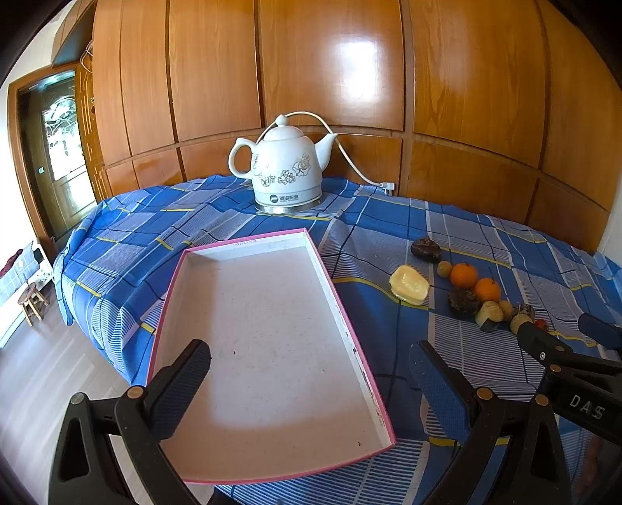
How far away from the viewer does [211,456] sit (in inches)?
5.33

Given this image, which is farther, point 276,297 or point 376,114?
point 376,114

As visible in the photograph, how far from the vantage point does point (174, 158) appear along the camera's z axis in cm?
74.2

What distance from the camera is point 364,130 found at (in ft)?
1.672

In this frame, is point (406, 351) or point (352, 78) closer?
point (406, 351)

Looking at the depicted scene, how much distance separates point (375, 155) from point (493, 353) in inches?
20.20

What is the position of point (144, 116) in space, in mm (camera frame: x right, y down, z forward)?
(-679, -638, 649)

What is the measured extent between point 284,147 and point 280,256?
22.5 centimetres

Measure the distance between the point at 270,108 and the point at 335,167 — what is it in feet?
0.826

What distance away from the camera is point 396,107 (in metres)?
0.439

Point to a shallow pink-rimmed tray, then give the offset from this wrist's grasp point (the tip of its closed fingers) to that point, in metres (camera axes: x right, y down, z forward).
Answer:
[327, 285], offset (0.020, -0.020, 0.125)

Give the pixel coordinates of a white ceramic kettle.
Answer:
(286, 177)

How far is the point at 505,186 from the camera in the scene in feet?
1.417

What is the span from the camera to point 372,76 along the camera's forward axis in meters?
0.408

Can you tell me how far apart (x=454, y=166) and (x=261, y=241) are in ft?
1.627

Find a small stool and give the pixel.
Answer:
[33, 301]

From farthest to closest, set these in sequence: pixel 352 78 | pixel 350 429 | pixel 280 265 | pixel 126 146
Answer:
pixel 126 146 → pixel 352 78 → pixel 280 265 → pixel 350 429

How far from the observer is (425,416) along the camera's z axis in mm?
157

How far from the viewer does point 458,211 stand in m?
0.482

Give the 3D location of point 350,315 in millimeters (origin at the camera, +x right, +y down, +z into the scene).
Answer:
(43, 46, 247)
